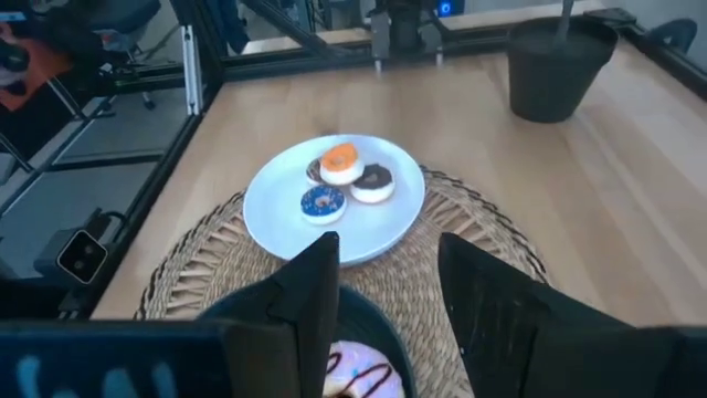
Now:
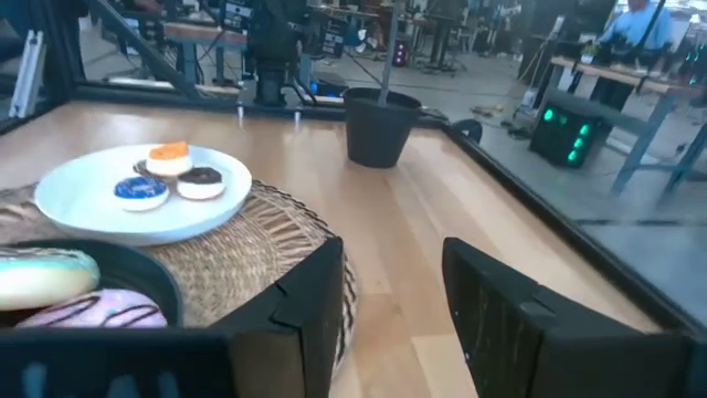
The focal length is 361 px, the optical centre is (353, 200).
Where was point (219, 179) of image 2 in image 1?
[390, 178]
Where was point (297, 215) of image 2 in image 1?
[475, 209]
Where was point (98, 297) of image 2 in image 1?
[340, 354]
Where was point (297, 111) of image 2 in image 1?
[439, 52]
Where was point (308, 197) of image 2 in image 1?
[480, 180]
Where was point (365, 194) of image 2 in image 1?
[543, 165]
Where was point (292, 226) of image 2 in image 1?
[473, 225]
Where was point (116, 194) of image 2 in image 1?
[304, 211]
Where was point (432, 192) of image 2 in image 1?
[629, 151]
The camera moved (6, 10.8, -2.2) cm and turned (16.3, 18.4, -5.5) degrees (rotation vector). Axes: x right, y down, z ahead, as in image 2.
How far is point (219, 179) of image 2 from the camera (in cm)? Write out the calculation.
In image 1: (390, 178)
Lens distortion: small
Without the rotation = (390, 178) rotated by (-16.3, -18.4, 5.5) degrees = (268, 281)
Disparity in y = 281 - 179 = 102 px
Pixels from centre = 281 - 200 = 81 px
Depth = (focal length * move down - pixels from centre * move ahead) / disparity = (361 * 10.8 - 81 * (-2.2)) / 102 = (3898.8 - (-178.2)) / 102 = 4077 / 102 = 40.0 cm
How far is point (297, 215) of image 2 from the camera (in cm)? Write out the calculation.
In image 1: (475, 209)
Lens distortion: small
Without the rotation = (475, 209) rotated by (-16.3, -18.4, 5.5) degrees = (351, 319)
Disparity in y = 319 - 215 = 104 px
Pixels from centre = 319 - 200 = 119 px
Depth = (focal length * move down - pixels from centre * move ahead) / disparity = (361 * 10.8 - 119 * (-2.2)) / 104 = (3898.8 - (-261.8)) / 104 = 4160.6 / 104 = 40.0 cm
